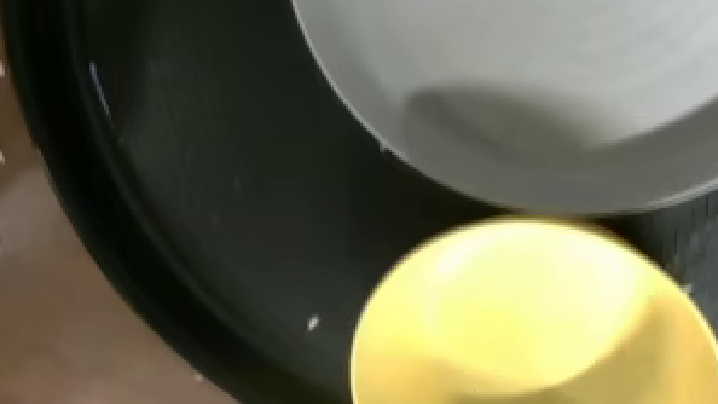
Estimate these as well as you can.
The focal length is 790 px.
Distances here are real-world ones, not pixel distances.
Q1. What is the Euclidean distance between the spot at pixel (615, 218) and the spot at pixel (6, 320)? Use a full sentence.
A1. As the crow flies, the spot at pixel (615, 218) to the spot at pixel (6, 320) is 28.0 cm.

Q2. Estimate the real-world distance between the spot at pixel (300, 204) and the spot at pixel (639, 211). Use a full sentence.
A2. A string stretched from the spot at pixel (300, 204) to the spot at pixel (639, 211) would measure 12.6 cm.

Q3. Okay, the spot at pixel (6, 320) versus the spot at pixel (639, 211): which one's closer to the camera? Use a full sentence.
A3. Between the spot at pixel (6, 320) and the spot at pixel (639, 211), the one more in the foreground is the spot at pixel (639, 211).

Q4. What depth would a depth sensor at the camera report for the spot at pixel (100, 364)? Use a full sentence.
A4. Relative to the camera, the spot at pixel (100, 364) sits at a depth of 36.5 cm.

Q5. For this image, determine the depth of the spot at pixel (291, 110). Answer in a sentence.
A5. The distance between the camera and the spot at pixel (291, 110) comes out to 29.7 cm.

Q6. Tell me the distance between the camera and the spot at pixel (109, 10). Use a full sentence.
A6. From the viewpoint of this photo, the spot at pixel (109, 10) is 30.6 cm away.

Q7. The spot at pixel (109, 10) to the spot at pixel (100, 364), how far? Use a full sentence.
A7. In the real scene, the spot at pixel (109, 10) and the spot at pixel (100, 364) are separated by 16.2 cm, point to point.

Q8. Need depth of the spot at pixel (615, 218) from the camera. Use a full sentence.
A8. Relative to the camera, the spot at pixel (615, 218) sits at a depth of 27.1 cm.

